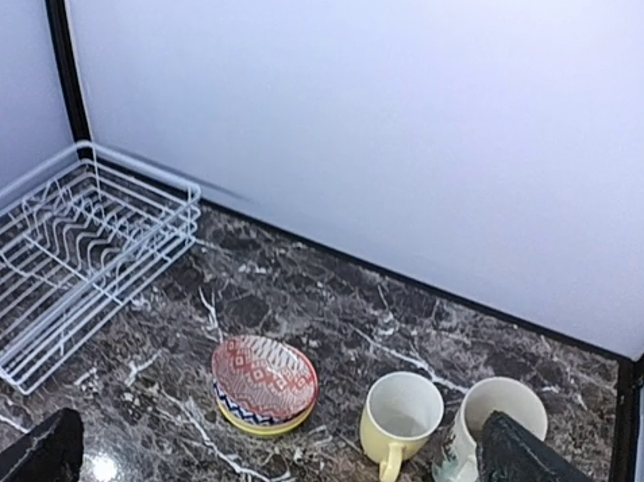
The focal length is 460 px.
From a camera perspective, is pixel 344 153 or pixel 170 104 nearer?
pixel 344 153

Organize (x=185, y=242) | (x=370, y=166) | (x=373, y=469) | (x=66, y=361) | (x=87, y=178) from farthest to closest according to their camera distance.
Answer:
(x=87, y=178) > (x=185, y=242) > (x=370, y=166) > (x=66, y=361) > (x=373, y=469)

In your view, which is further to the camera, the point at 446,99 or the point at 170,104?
the point at 170,104

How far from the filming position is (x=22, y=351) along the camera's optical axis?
548 mm

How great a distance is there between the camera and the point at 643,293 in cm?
57.1

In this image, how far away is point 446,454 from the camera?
438mm

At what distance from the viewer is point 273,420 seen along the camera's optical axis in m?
0.46

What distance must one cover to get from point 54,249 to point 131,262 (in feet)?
0.51

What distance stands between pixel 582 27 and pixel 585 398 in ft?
1.60

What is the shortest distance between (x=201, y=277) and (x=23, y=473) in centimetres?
64.7

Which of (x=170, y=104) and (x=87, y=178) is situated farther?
(x=87, y=178)

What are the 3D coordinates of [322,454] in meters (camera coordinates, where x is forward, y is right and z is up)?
(0.503, 0.004, -0.249)

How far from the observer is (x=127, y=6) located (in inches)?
26.59

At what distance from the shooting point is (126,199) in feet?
2.72

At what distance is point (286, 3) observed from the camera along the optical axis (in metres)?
0.56

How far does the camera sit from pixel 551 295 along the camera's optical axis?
65.0 centimetres

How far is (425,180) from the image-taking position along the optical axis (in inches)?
25.13

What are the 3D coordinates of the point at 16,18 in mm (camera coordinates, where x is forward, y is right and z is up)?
(668, -573, 418)

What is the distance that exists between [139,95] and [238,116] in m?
0.23

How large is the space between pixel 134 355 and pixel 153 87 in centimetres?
47.5

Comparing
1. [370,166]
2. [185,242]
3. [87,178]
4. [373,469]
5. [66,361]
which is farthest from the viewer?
[87,178]

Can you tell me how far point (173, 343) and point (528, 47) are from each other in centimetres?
58.8

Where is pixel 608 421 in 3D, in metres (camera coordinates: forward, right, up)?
(0.538, 0.406, -0.258)
